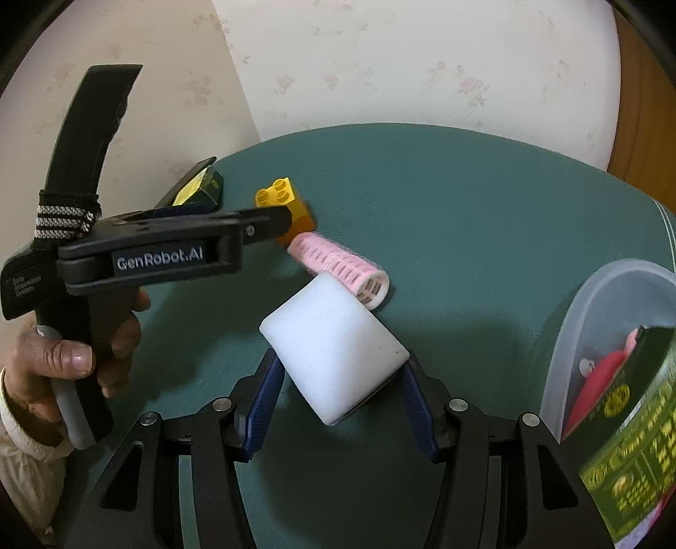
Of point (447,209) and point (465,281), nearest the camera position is point (465,281).
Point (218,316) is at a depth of 18 cm.
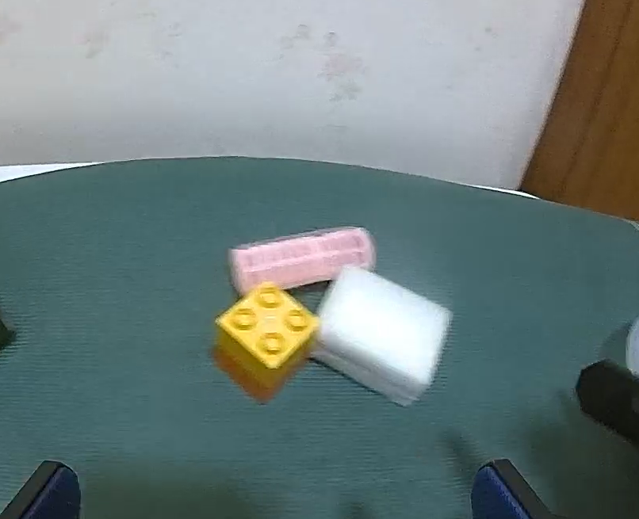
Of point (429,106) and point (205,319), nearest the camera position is point (205,319).
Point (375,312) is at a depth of 22 cm.
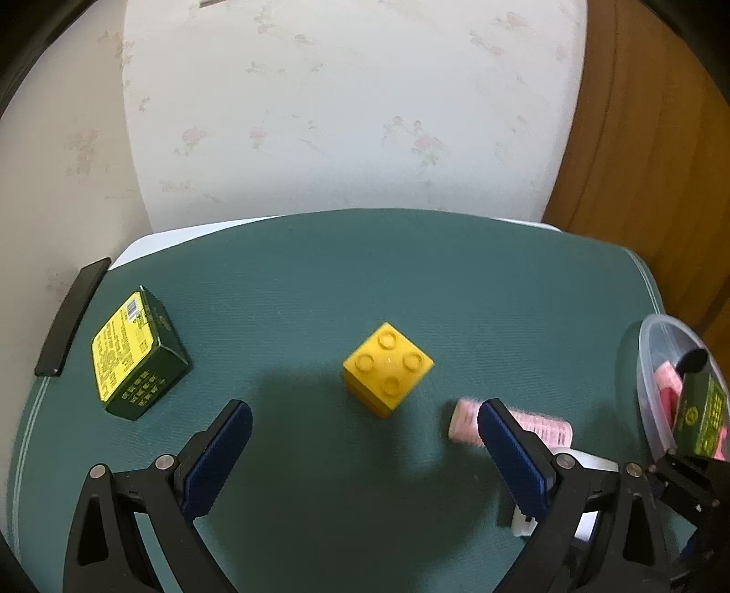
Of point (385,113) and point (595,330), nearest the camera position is point (595,330).
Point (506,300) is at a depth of 19 cm.
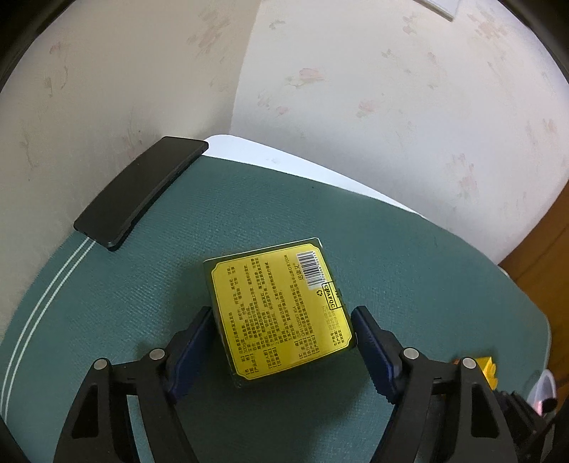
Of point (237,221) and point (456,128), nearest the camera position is point (237,221).
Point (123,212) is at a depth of 14 cm.
